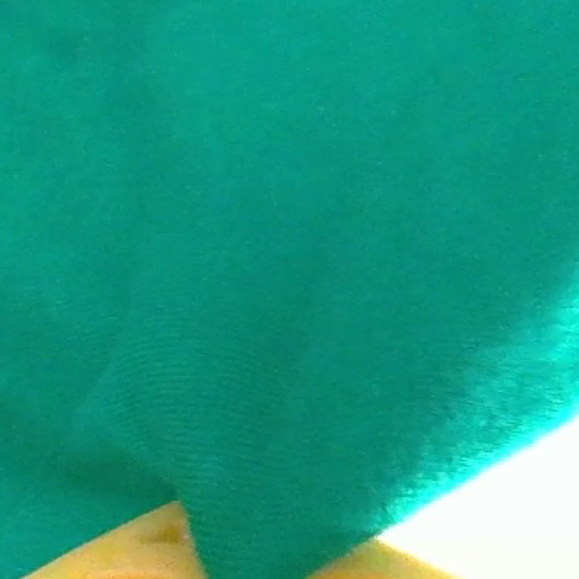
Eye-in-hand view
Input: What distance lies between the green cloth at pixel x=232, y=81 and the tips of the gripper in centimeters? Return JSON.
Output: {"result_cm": 8.5}
